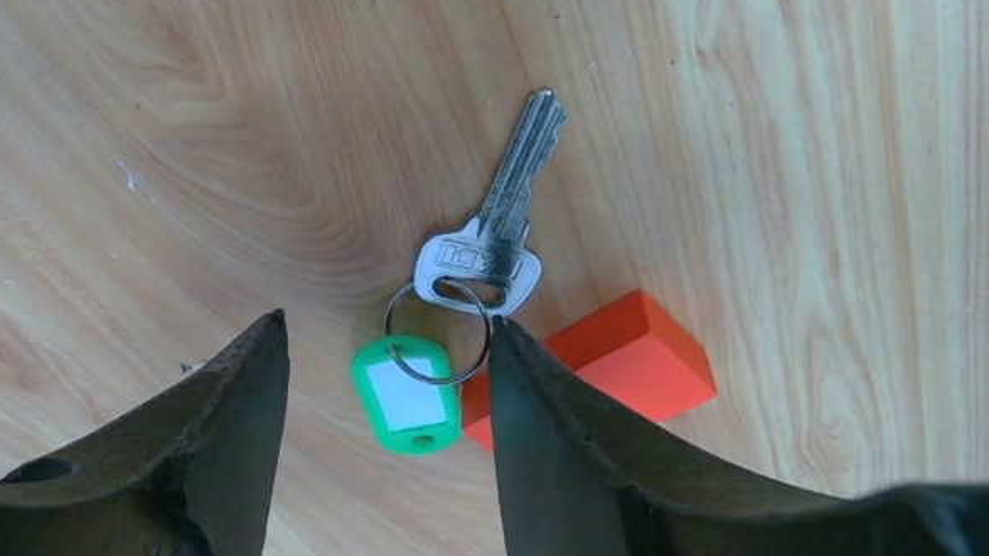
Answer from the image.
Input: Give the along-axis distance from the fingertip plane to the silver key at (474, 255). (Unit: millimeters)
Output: 10 mm
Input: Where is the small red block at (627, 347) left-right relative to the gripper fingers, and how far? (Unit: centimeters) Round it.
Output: 5 cm right
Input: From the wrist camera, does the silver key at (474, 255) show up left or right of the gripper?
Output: right
